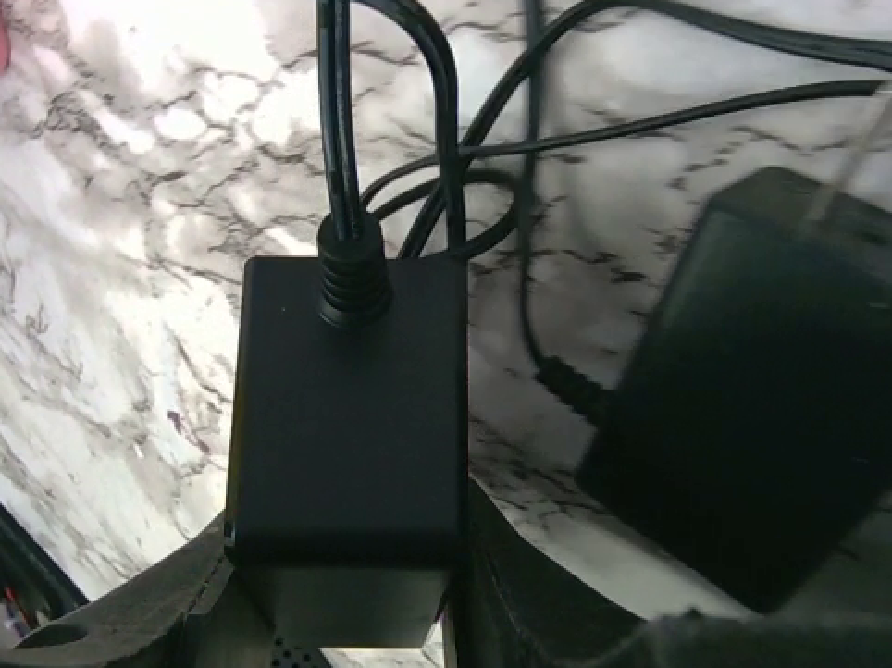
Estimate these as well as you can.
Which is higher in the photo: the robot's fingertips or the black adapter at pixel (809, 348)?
The black adapter at pixel (809, 348)
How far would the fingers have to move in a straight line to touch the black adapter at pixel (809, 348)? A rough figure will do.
Around 9 cm
